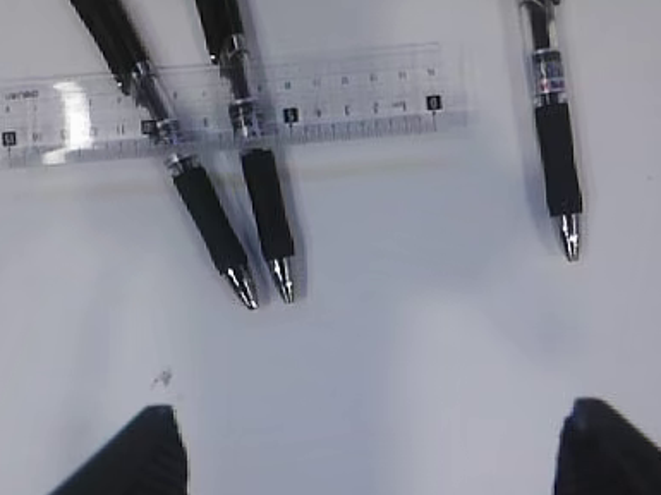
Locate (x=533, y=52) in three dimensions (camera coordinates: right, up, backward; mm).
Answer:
(70, 68, -290)

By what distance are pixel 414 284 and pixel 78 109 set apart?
0.445 ft

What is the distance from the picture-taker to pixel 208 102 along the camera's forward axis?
0.990 feet

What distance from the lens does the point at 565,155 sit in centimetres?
28.4

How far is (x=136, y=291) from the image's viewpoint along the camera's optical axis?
0.309 m

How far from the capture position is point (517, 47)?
0.972 ft

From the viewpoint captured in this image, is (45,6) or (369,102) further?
(45,6)

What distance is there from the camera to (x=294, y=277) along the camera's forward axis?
0.301 meters

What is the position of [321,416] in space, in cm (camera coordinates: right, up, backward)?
(-0.3, -6.0, -29.9)

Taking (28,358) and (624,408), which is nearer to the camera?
(624,408)

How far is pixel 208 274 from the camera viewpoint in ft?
1.005

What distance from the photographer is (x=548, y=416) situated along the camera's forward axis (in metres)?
0.288

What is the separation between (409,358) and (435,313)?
1.8 centimetres

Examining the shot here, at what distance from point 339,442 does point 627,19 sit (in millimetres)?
179

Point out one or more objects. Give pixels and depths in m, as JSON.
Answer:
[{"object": "ruler", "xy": [335, 97], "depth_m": 0.296}]

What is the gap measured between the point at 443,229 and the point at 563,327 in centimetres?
5.4

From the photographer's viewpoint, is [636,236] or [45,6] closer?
[636,236]

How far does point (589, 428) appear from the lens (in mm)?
104
